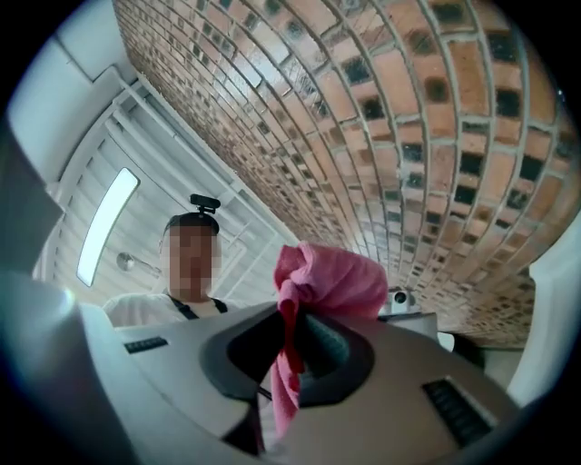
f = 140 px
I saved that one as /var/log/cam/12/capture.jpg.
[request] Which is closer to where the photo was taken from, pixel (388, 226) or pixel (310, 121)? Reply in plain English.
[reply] That's pixel (310, 121).
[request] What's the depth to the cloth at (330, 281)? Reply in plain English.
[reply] About 10.0 centimetres.
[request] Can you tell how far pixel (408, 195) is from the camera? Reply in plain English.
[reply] Looks like 28.5 centimetres.
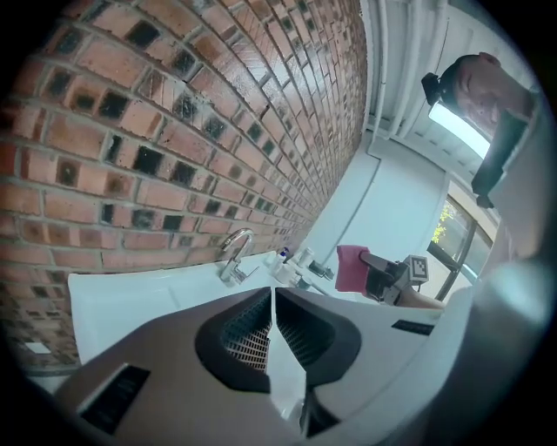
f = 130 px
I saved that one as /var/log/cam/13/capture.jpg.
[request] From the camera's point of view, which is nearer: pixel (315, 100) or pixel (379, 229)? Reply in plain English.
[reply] The nearer one is pixel (315, 100).
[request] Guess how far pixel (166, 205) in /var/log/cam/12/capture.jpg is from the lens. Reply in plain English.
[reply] 118.8 centimetres or so.
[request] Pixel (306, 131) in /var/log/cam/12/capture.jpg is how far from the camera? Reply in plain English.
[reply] 33.7 centimetres, roughly.
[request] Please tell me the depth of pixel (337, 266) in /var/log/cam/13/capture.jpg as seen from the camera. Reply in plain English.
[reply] Estimated at 150.5 centimetres.
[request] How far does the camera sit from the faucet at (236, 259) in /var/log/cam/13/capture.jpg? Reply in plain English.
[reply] 48.2 centimetres, roughly.
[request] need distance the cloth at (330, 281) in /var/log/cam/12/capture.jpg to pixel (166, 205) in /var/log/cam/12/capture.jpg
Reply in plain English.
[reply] 178.2 centimetres
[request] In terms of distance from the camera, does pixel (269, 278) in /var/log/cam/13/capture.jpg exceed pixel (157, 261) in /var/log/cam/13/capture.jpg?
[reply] yes
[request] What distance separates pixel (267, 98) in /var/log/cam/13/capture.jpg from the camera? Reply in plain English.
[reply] About 27.6 centimetres from the camera.
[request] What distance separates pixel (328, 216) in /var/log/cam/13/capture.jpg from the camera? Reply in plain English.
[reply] The camera is 163.1 centimetres from pixel (328, 216) in /var/log/cam/13/capture.jpg.
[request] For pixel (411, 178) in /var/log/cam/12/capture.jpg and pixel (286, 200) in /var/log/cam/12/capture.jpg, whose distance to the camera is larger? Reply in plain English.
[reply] Pixel (286, 200) in /var/log/cam/12/capture.jpg, it's more distant.
